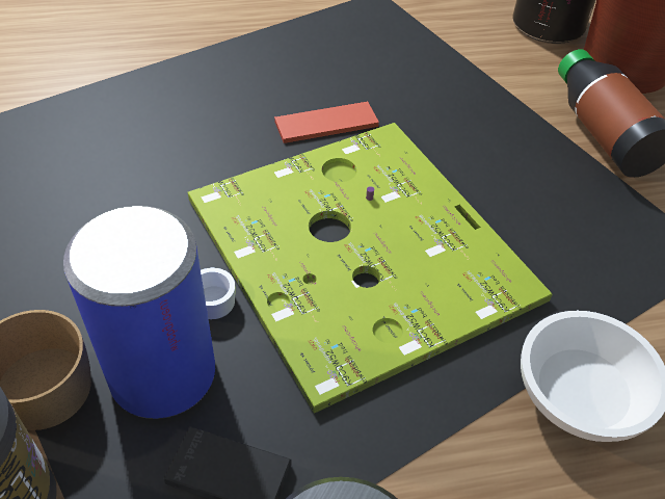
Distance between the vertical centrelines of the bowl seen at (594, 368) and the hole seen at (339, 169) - 0.25 m
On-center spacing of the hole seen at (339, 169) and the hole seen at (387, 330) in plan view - 0.16 m
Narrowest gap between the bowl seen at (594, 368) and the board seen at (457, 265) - 0.03 m
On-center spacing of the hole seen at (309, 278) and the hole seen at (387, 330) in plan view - 0.07 m
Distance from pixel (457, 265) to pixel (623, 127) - 0.19 m
